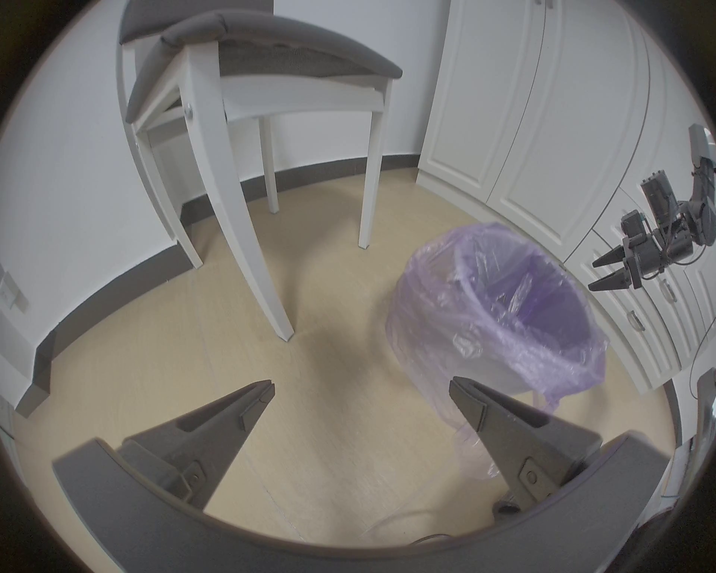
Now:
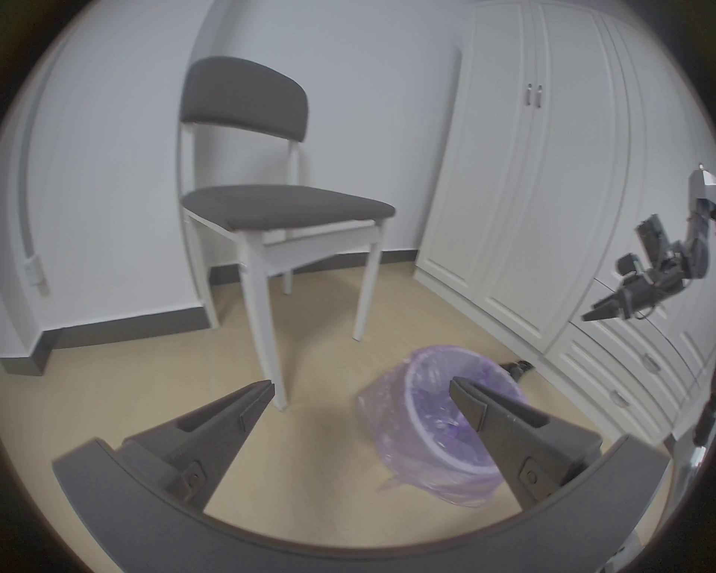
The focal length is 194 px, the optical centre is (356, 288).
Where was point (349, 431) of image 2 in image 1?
[372, 352]
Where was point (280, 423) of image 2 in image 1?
[289, 356]
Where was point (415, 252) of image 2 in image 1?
[416, 156]
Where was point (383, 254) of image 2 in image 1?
[379, 160]
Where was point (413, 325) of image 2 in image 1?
[424, 229]
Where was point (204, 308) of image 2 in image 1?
[179, 245]
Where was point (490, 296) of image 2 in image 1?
[506, 198]
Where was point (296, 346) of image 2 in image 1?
[294, 264]
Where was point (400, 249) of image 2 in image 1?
[399, 154]
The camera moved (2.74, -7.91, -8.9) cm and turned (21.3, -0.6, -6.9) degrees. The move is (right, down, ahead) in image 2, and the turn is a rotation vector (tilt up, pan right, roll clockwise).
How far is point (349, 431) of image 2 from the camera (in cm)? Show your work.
Same point in image 1: (372, 352)
Lens distortion: too large to triangulate
Estimated depth ~ 38.3 cm
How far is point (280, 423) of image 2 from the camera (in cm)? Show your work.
Same point in image 1: (289, 356)
Lens distortion: too large to triangulate
Estimated depth ~ 36.7 cm
